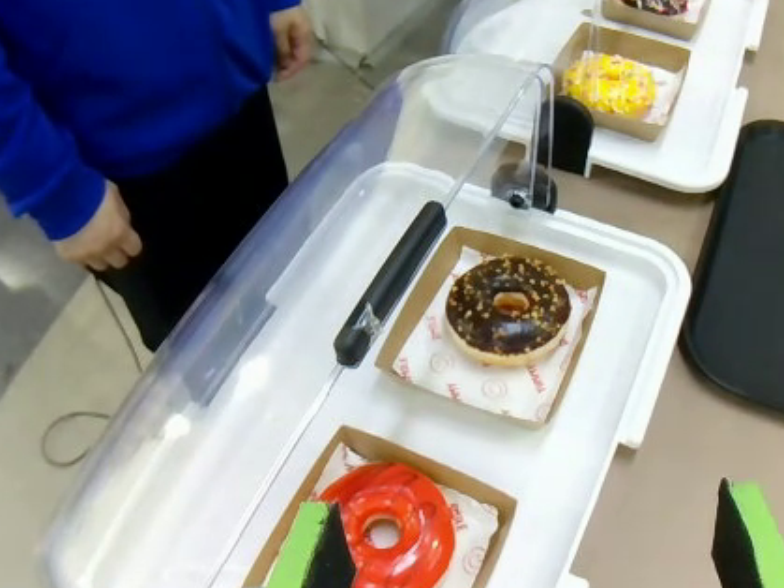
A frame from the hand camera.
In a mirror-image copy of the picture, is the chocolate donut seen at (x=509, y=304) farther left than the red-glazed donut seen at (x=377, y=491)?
yes

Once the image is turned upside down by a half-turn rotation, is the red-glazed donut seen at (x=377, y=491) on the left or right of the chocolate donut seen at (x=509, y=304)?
right

